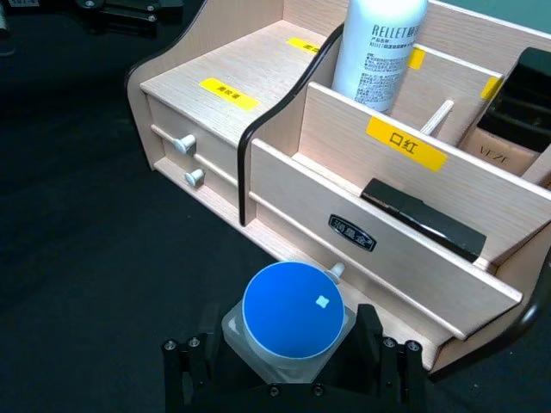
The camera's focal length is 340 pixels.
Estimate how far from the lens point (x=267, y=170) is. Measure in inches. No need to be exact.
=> 8 inches from the camera.
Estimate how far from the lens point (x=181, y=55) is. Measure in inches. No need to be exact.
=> 10 inches from the camera.
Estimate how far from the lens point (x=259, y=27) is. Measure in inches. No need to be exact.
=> 13 inches from the camera.
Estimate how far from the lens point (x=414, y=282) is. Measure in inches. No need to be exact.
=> 7 inches from the camera.
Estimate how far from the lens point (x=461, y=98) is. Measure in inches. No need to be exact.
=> 9 inches from the camera.
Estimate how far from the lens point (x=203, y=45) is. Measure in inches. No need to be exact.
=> 11 inches from the camera.
